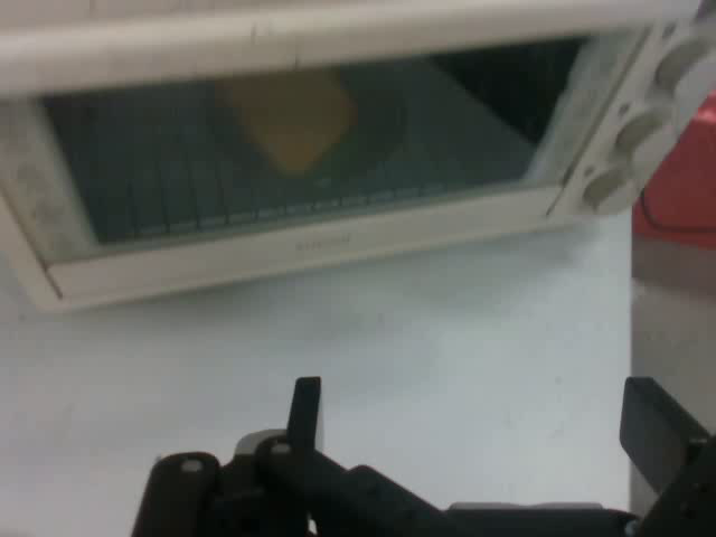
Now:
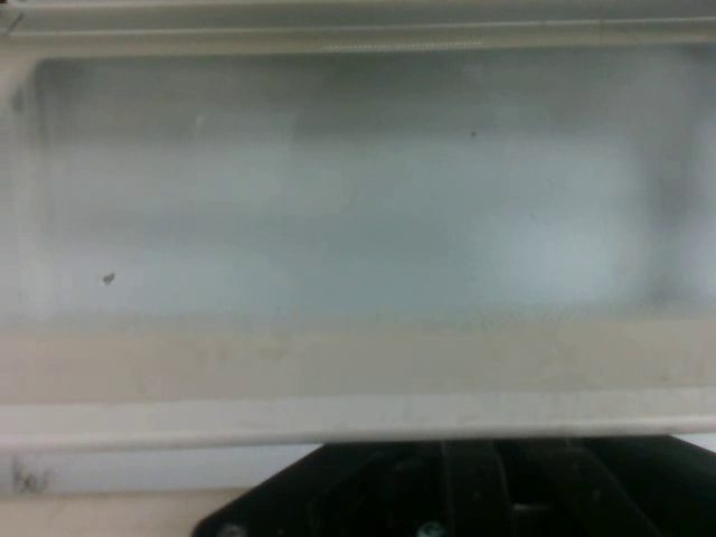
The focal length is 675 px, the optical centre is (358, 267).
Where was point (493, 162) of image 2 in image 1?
[406, 315]
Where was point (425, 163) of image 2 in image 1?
[365, 323]
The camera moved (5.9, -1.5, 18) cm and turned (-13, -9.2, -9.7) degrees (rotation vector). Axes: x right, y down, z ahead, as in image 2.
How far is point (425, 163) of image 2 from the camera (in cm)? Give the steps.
In image 1: (365, 323)
Lens distortion: small
Corrected for the turn = (365, 323) rotated by (13, 9.2, 9.7) degrees = (478, 179)
Disparity in x = 478 - 425 = 53 px
Pixels from centre = 478 - 358 = 120 px
Depth = (focal length × move right - pixels from centre × move ahead) / disparity = (675 × 5.9 - 120 × 18) / 53 = (3982.5 - 2160) / 53 = 1822.5 / 53 = 34.4 cm
